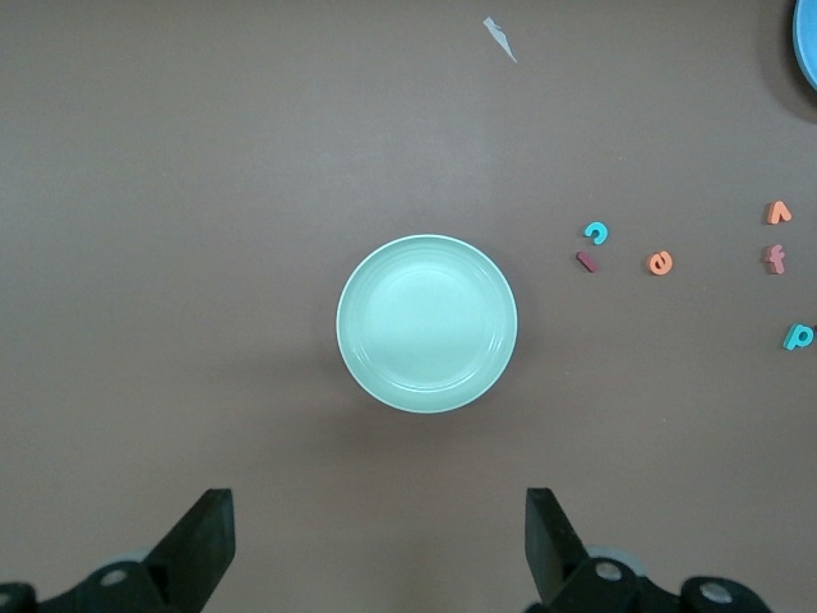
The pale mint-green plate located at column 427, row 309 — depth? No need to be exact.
Maybe 56 cm.
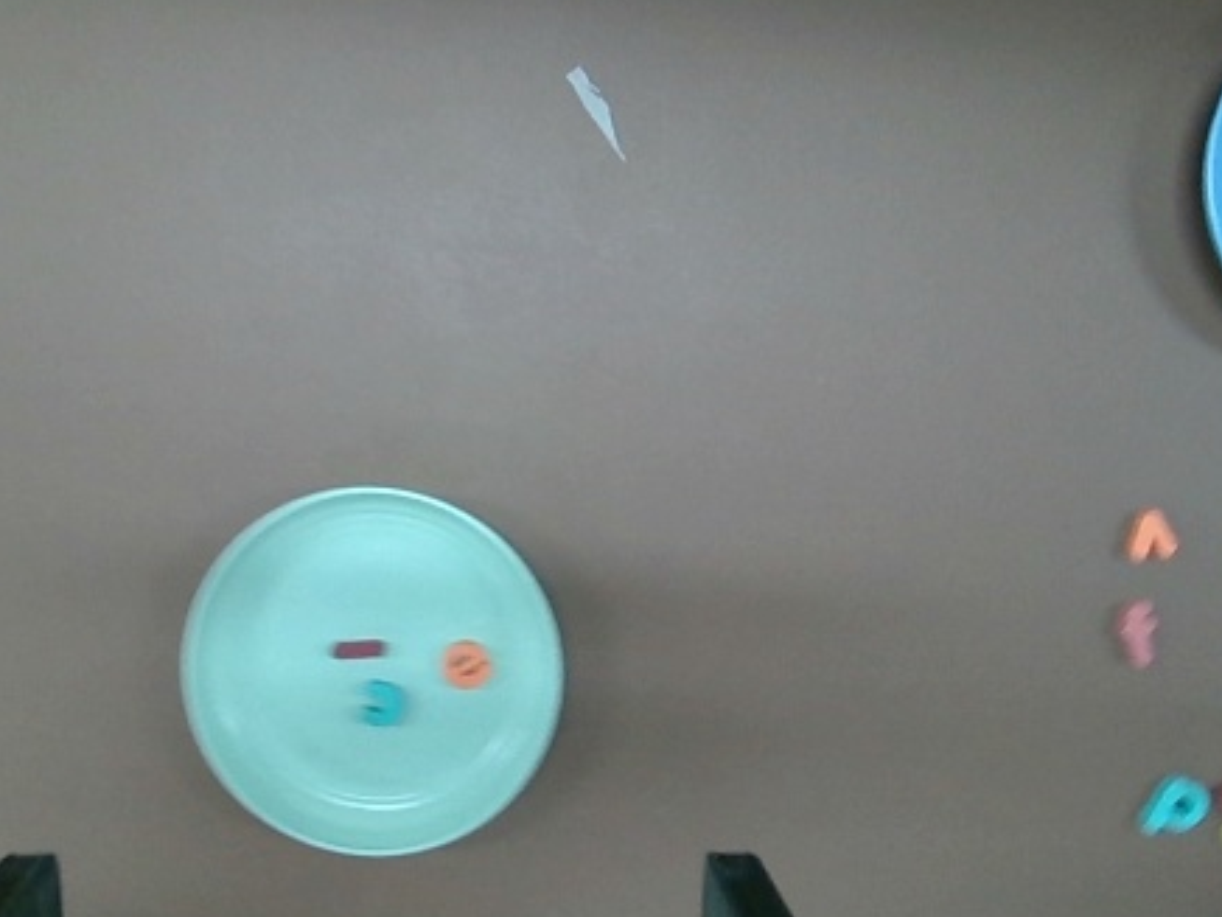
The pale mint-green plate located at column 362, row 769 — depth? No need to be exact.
Maybe 59 cm.
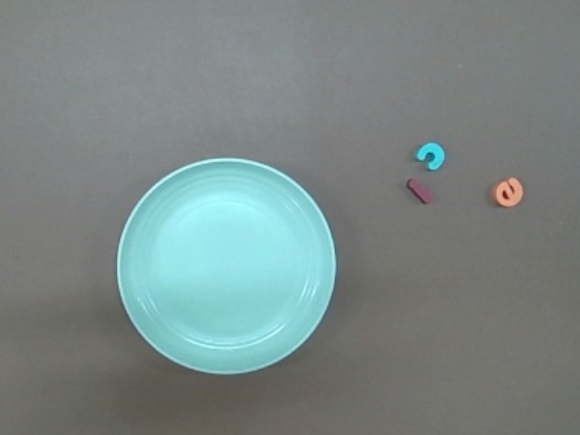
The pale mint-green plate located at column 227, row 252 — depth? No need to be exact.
Maybe 56 cm.
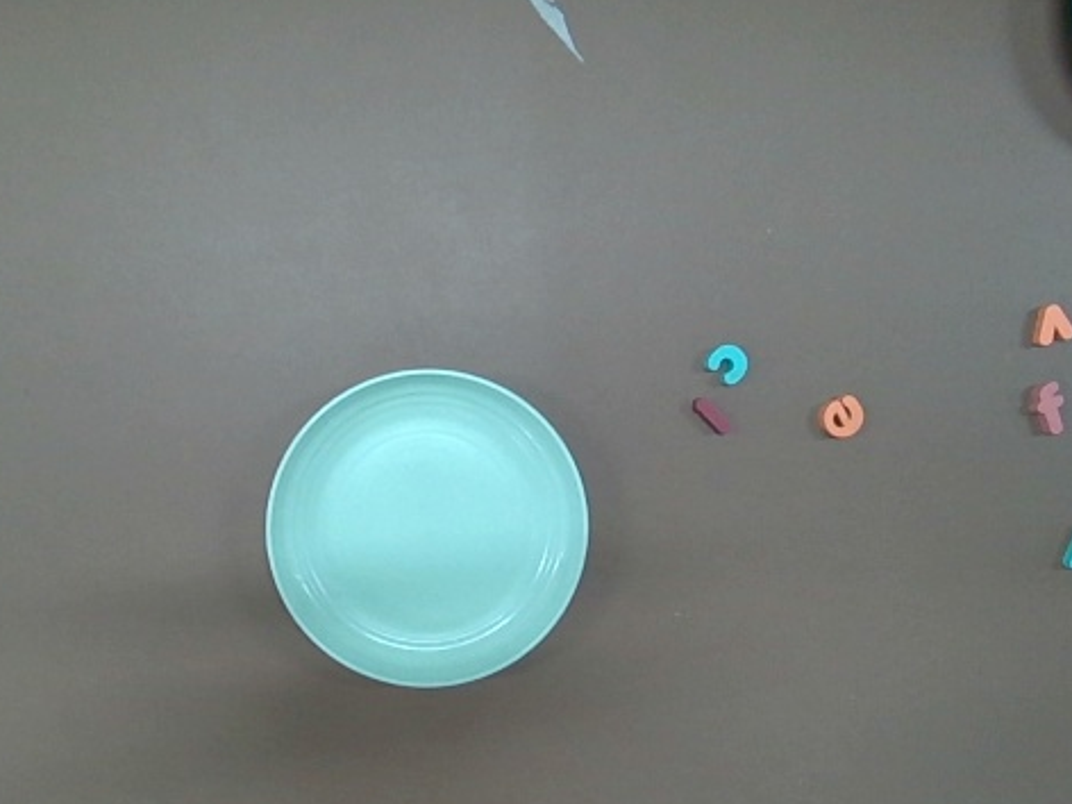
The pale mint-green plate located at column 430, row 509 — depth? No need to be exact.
Maybe 56 cm.
